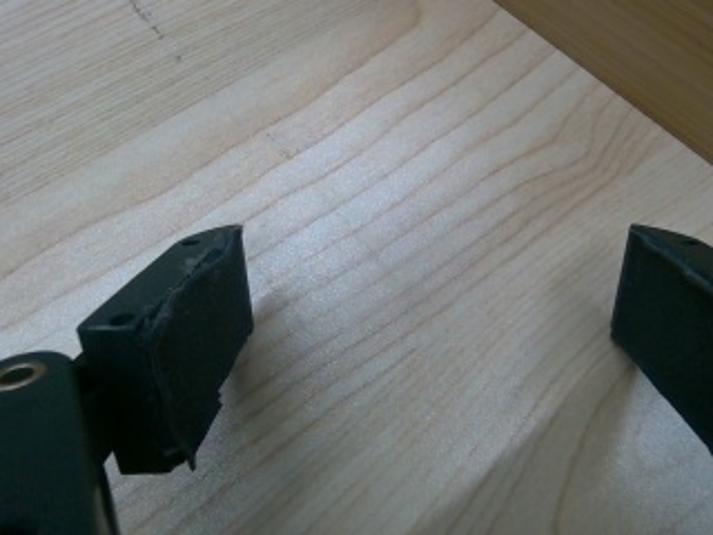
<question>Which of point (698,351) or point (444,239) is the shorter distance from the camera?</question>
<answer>Point (698,351).</answer>
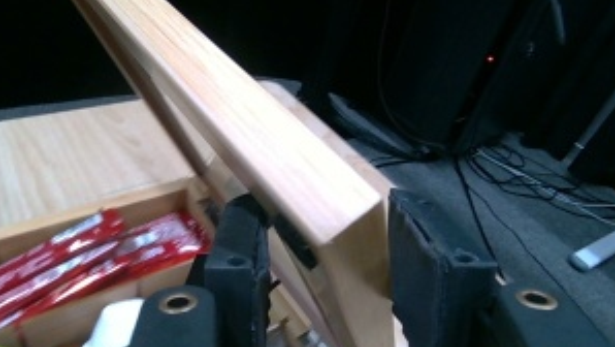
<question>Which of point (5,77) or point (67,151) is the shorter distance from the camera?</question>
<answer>Point (67,151).</answer>
